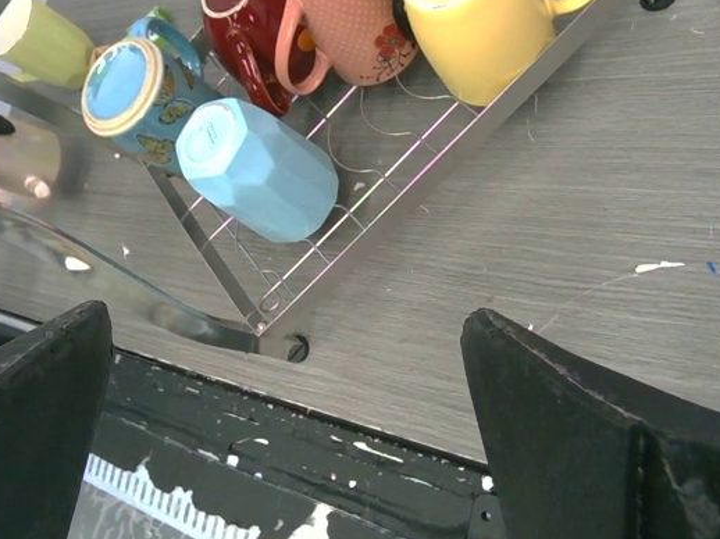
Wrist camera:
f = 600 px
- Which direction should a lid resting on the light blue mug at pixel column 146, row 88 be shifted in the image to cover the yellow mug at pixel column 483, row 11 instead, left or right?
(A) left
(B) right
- B
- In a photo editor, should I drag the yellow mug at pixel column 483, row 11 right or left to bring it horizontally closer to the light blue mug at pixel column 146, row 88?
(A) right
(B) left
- B
